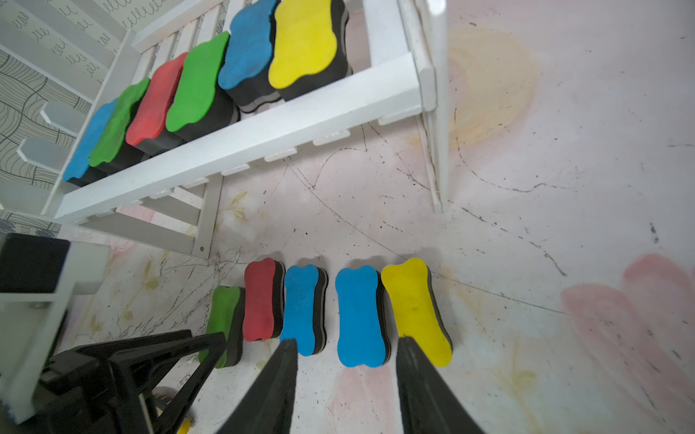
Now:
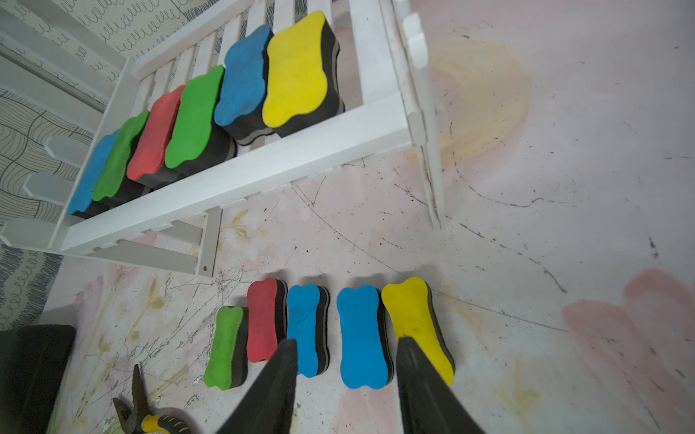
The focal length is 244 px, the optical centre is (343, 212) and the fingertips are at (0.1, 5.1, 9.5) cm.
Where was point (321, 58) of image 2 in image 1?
[331, 20]
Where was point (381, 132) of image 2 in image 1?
[391, 92]
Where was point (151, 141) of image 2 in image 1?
[152, 105]
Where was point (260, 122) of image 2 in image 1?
[265, 85]
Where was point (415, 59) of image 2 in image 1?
[431, 6]
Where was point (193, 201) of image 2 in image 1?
[194, 165]
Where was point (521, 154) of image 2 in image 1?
[525, 140]
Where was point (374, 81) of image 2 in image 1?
[384, 47]
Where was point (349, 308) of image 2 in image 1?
[348, 289]
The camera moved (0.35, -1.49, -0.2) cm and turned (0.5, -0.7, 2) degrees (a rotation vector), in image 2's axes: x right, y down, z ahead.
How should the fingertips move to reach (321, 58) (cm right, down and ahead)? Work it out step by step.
Same point in image 1: (331, 20)
Lens distortion: small
With the camera's turn undone = (331, 20) rotated by (-0.5, 0.7, -2) degrees = (327, 24)
Disparity in y = 24 - 58 = -34 px
Pixels from centre = 24 - 212 = -188 px
Depth = (focal length * move down - pixels from centre * move ahead) / disparity = (244 * (-1.49) - (-188) * (-0.2)) / (-34) = (-363.56 - 37.6) / (-34) = -401.16 / (-34) = 11.8 cm
Right of the camera: about -1.1 cm
Down from the camera: about -7.0 cm
From the fingertips = (right, down, depth) - fingertips = (-1.1, -7.0, 11.8) - (0.1, 5.1, 9.5) = (-1.2, -12.1, 2.3) cm
Between the fingers? no
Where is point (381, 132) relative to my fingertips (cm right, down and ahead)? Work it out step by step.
Same point in image 1: (391, 92)
Lens distortion: small
With the camera's turn undone = (391, 92) rotated by (-0.5, 0.7, -2) degrees = (390, 93)
Disparity in y = 93 - 132 = -39 px
Pixels from centre = 93 - 212 = -119 px
Depth = (focal length * move down - pixels from centre * move ahead) / disparity = (244 * (-1.49) - (-119) * (-0.2)) / (-39) = (-363.56 - 23.8) / (-39) = -387.36 / (-39) = 9.9 cm
Right of the camera: about 1.6 cm
Down from the camera: about -3.0 cm
From the fingertips = (right, down, depth) - fingertips = (1.6, -3.0, 9.9) - (0.1, 5.1, 9.5) = (1.5, -8.1, 0.4) cm
Between the fingers? no
